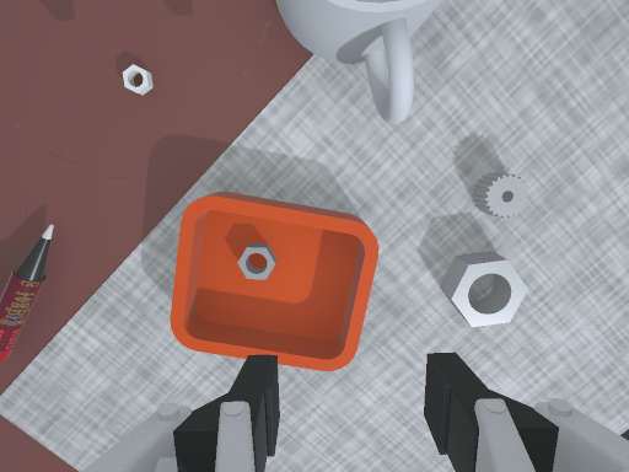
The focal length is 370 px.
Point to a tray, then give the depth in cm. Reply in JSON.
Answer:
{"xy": [294, 295], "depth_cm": 23.1}

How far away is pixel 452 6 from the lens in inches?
7.89

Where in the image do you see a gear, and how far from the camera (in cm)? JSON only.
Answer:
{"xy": [494, 191], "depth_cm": 20.4}

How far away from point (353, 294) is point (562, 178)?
0.466 ft

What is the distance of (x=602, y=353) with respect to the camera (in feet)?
0.804

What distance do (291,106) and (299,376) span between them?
171mm

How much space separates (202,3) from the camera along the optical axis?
0.199 m

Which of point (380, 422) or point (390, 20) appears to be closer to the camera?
point (390, 20)

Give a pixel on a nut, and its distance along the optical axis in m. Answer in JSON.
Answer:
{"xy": [253, 271], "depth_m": 0.221}

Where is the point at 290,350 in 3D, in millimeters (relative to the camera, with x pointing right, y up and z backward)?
(-14, -67, -218)

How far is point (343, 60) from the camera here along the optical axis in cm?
19.9

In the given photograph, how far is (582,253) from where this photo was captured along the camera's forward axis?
231mm

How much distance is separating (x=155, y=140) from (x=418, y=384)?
226mm

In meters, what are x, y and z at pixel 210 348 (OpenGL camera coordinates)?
(-0.060, -0.064, -0.213)

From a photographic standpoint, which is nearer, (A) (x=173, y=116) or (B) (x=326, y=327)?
(A) (x=173, y=116)

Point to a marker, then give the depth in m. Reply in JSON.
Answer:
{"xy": [22, 293], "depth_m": 0.217}

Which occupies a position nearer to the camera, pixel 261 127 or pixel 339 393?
pixel 261 127

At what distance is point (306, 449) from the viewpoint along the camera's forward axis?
0.847 ft

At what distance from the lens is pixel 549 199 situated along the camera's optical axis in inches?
8.79

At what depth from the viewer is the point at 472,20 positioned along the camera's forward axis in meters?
0.202

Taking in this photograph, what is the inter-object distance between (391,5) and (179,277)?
0.162 meters
